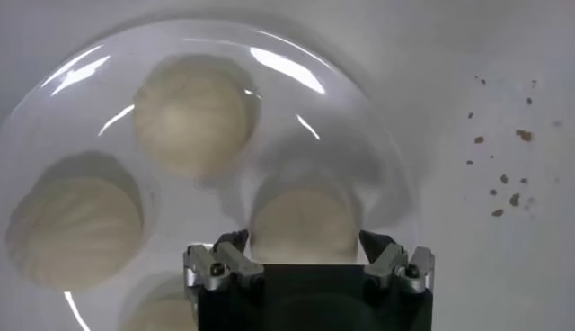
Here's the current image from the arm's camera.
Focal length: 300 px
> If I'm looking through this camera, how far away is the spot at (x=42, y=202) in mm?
207 mm.
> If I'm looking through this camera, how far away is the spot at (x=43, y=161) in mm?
213 mm.
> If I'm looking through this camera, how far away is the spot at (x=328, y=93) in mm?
227 mm.
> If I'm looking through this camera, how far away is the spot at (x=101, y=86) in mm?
213 mm.
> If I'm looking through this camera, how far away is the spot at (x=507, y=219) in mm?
251 mm.
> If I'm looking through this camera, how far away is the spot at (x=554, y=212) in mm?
254 mm.
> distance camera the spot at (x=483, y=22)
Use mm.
250 mm.
